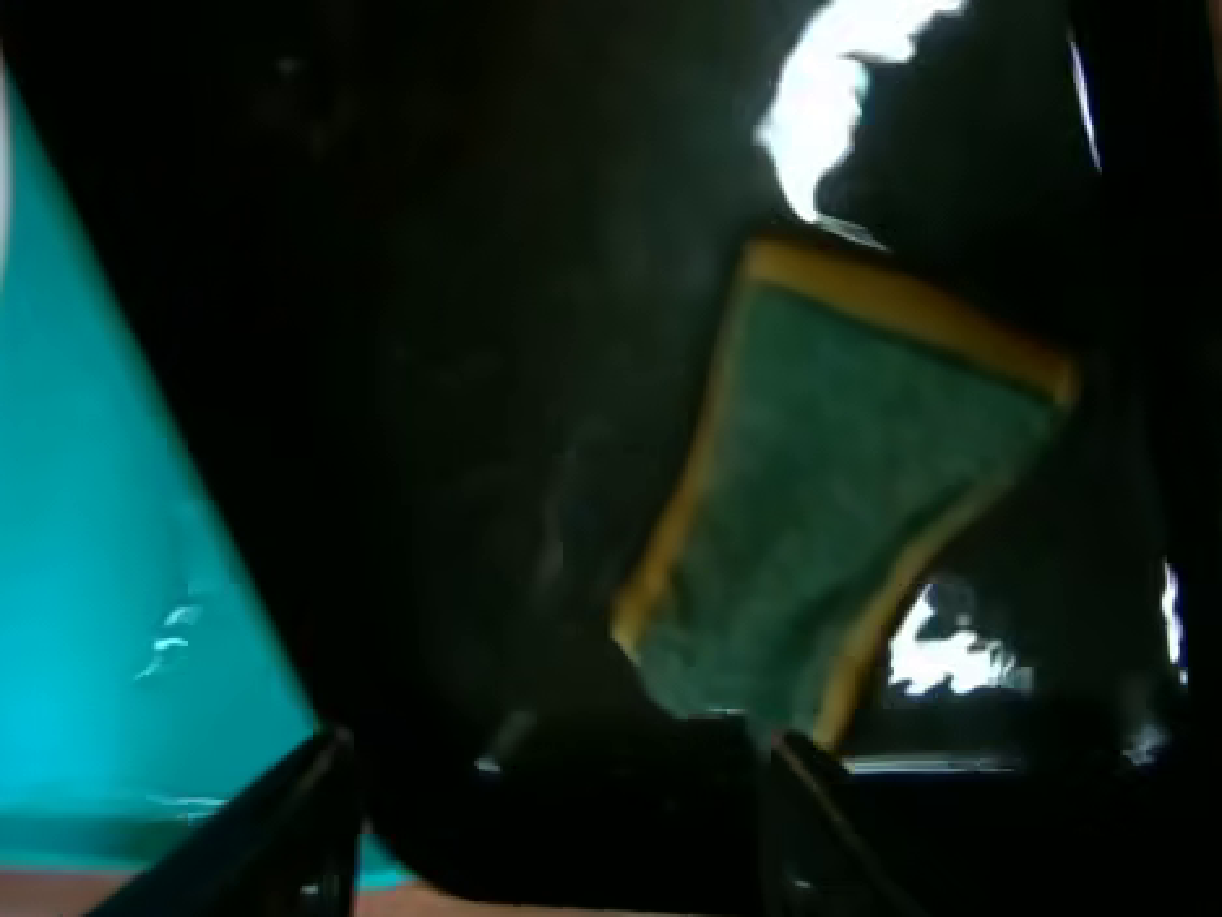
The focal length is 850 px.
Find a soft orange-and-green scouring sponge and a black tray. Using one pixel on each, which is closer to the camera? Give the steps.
Soft orange-and-green scouring sponge: at (884, 405), depth ≈ 13.9 cm
Black tray: at (558, 798), depth ≈ 22.5 cm
Compare the depths: 13.9 < 22.5
Answer: soft orange-and-green scouring sponge
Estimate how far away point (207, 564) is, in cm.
25.8
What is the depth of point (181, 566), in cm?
26.2
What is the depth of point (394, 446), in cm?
20.9
